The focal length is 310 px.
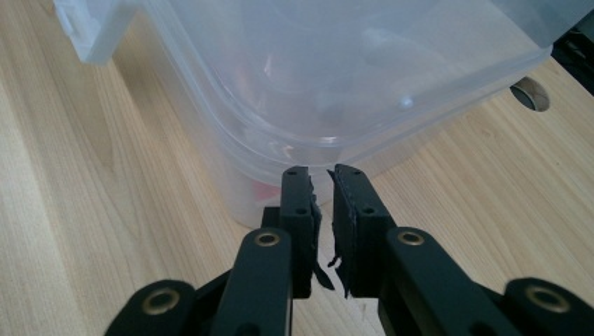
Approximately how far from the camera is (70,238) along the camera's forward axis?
17.3cm

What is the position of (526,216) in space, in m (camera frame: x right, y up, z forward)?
(0.191, -0.040, 0.251)

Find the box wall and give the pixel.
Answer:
(336,69)

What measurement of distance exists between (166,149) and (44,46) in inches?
4.83

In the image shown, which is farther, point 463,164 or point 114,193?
point 463,164

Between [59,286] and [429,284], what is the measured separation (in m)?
0.189

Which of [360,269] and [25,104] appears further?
[25,104]

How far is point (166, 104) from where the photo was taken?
22.3 cm

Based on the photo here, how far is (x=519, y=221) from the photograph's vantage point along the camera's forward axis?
0.247 metres

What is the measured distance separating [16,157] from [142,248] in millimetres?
97

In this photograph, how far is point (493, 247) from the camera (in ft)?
0.760

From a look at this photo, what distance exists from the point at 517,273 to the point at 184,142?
0.263 meters

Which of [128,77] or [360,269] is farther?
[128,77]

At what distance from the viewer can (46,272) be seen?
6.44 inches

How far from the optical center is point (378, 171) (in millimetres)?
237

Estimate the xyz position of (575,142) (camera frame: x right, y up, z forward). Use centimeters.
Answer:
(28.2, 2.6, 30.7)

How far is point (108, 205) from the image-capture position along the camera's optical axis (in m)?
0.185

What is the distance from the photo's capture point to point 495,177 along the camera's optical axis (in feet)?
0.860
